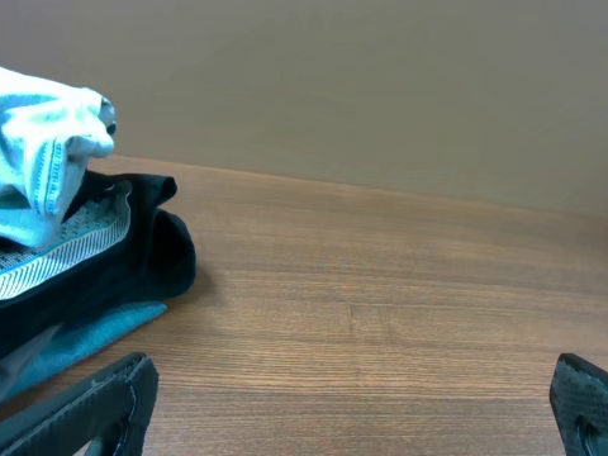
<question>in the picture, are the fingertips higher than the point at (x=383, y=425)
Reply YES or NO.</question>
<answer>YES.</answer>
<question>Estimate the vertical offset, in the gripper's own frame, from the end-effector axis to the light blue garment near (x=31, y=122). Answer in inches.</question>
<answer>Move 1.0 in up.</answer>
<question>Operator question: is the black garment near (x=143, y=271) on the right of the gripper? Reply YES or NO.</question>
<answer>NO</answer>
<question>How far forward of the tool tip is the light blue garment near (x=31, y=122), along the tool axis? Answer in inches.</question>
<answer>About 6.4 in, forward only.</answer>
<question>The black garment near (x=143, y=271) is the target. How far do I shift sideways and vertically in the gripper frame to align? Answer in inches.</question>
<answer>Move the gripper 6.2 in left and 3.6 in down.</answer>
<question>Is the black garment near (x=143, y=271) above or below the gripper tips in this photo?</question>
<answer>In the photo, the black garment near (x=143, y=271) is above the gripper tips.</answer>
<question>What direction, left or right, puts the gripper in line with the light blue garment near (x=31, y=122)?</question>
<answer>Should be left.</answer>
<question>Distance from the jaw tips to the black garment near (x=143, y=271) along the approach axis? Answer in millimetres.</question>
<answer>188 mm from the fingertips.</answer>
